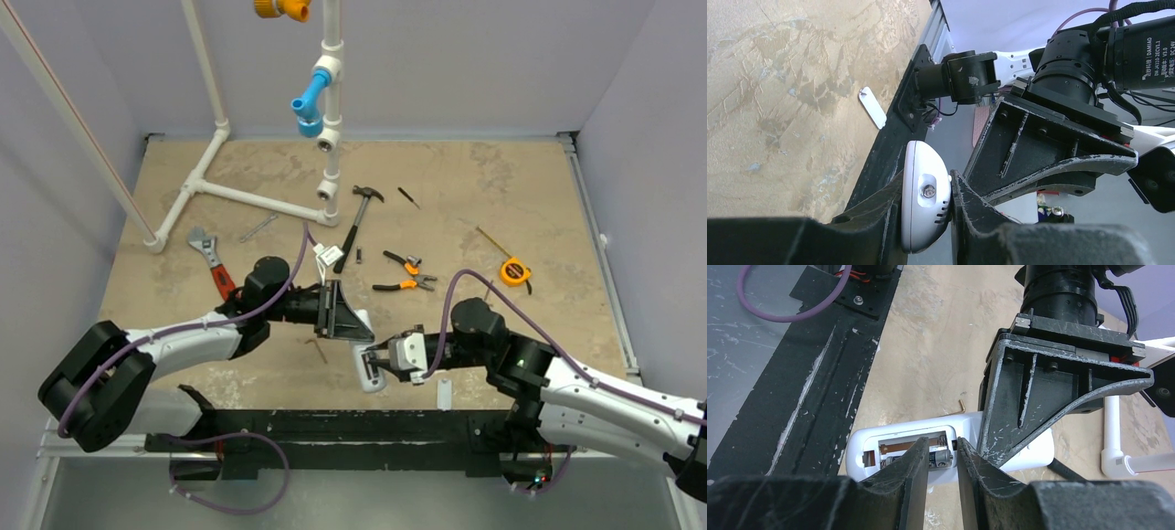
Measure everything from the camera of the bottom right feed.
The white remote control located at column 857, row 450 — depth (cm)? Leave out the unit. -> 15.5
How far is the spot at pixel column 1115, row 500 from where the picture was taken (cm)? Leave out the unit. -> 3.2
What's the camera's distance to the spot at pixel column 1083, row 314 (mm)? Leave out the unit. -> 172
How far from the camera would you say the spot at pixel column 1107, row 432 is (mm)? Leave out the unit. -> 458
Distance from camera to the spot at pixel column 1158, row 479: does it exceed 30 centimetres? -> yes
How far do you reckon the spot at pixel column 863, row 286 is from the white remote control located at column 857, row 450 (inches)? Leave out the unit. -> 11.9
